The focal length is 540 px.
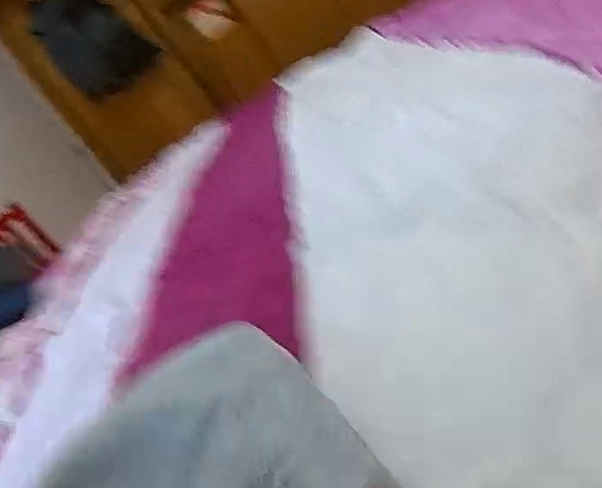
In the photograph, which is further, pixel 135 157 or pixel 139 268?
pixel 135 157

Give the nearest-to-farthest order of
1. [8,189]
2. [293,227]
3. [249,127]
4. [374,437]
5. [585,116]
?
[374,437]
[585,116]
[293,227]
[249,127]
[8,189]

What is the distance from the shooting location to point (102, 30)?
2.87 meters

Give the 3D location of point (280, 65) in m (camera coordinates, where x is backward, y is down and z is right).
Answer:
(-2.875, -1.003, -0.120)

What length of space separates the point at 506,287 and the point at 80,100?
3.49 meters

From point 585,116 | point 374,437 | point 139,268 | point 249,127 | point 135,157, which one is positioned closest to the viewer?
point 374,437

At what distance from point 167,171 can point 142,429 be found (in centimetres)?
111.5

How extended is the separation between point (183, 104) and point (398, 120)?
2845 millimetres

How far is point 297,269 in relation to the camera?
408mm

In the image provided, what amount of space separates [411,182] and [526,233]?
0.504 feet

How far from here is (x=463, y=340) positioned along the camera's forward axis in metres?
0.24

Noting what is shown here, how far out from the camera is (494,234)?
0.30 metres

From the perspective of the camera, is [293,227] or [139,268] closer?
[293,227]

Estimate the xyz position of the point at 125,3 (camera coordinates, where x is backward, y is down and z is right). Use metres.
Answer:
(-2.909, -1.501, -1.044)

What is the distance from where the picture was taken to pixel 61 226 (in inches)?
113.06

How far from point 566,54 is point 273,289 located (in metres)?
0.39

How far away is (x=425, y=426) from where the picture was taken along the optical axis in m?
0.21

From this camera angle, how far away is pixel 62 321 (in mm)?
752

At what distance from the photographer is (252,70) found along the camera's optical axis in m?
2.93

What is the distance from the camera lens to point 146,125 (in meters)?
3.29

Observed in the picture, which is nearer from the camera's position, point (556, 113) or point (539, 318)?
point (539, 318)

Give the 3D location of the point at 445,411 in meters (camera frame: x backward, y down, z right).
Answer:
(-0.207, 0.067, 0.059)

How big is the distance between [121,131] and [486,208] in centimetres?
333.6
